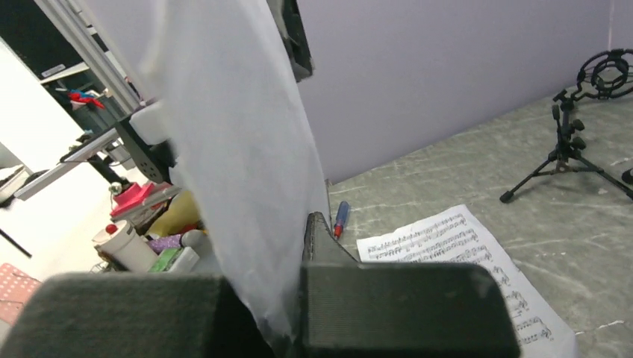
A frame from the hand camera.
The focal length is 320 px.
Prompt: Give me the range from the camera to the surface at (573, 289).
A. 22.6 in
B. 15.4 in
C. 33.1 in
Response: B. 15.4 in

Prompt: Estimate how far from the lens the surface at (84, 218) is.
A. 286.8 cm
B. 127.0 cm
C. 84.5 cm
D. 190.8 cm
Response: A. 286.8 cm

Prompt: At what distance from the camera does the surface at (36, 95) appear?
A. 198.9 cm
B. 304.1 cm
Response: B. 304.1 cm

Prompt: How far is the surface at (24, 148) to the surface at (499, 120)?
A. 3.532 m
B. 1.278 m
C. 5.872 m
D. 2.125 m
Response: A. 3.532 m

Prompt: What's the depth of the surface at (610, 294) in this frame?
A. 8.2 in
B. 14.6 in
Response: B. 14.6 in

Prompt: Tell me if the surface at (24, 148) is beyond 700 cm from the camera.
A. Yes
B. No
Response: B. No

